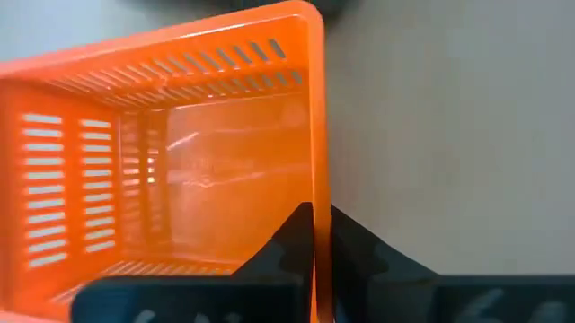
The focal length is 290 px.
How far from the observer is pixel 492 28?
162 millimetres

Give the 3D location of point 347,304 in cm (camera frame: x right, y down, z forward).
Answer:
(1.4, 3.4, 7.0)

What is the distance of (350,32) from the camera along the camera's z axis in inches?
6.89

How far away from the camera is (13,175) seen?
0.14 metres

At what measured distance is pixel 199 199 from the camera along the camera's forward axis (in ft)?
0.60

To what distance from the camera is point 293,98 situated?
0.547ft

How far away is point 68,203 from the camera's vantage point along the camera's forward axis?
0.535ft

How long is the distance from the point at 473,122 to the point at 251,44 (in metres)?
0.13

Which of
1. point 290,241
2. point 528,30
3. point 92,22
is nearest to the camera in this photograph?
point 290,241

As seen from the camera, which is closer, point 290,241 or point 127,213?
point 290,241

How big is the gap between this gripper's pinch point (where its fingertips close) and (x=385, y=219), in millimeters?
73

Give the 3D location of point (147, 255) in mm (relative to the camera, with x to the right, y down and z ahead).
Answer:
(-93, 59, 188)

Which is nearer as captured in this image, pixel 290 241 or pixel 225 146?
pixel 290 241

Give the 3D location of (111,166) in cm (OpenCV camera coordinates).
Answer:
(-11.6, 0.1, 18.8)

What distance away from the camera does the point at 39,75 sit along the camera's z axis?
0.14 meters

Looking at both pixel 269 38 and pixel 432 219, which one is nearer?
pixel 269 38

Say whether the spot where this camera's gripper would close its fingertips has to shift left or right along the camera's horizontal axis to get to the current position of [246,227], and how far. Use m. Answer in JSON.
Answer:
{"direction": "left", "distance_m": 0.036}

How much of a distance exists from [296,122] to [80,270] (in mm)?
152

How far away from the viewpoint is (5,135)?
0.456 ft

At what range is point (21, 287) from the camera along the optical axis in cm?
14.2

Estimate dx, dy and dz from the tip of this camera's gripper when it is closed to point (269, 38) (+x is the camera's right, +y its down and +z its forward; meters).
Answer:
(-0.018, -0.066, -0.003)

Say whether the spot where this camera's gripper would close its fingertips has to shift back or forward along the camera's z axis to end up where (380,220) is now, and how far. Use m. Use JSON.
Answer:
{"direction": "forward", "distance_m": 0.057}

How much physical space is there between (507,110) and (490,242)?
73 millimetres

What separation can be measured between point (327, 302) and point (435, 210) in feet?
0.35

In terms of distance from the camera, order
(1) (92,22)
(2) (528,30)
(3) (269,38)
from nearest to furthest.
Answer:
(3) (269,38) → (2) (528,30) → (1) (92,22)

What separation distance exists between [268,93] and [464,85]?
0.11 metres

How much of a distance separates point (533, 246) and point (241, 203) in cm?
16.1
